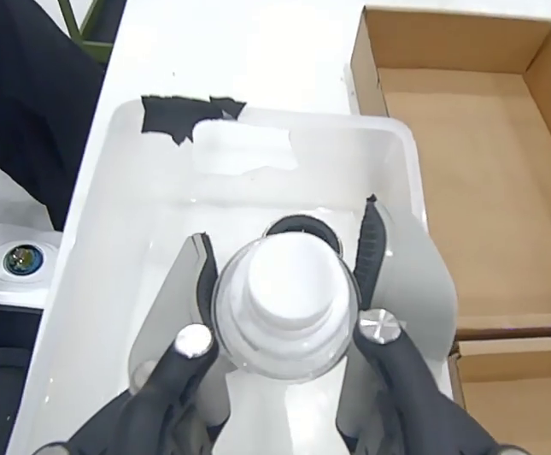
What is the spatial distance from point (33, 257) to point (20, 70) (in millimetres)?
230

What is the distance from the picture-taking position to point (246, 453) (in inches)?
10.09

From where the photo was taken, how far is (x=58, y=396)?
214mm

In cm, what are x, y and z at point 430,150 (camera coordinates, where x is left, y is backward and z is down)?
(-14.7, -38.1, -7.4)

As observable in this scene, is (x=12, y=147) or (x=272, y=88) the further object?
(x=12, y=147)

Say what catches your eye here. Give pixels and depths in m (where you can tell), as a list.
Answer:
- tray (108, 210): 0.274 m
- black ring (302, 228)

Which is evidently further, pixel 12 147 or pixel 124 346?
pixel 12 147

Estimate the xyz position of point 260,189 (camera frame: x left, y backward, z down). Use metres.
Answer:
(0.012, -0.332, -0.031)

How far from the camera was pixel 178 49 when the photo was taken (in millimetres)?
448

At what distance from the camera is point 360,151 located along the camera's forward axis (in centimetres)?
28.8

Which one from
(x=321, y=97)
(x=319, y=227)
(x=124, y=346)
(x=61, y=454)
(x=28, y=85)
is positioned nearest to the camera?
(x=61, y=454)

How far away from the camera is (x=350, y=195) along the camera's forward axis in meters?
0.33

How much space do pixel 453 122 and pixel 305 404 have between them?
305 millimetres

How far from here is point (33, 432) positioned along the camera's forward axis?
0.19 metres

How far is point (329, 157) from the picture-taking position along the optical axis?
0.30 m

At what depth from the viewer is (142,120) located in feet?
0.91

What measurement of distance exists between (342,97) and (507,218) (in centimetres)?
20.1

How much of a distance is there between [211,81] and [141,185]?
6.06 inches
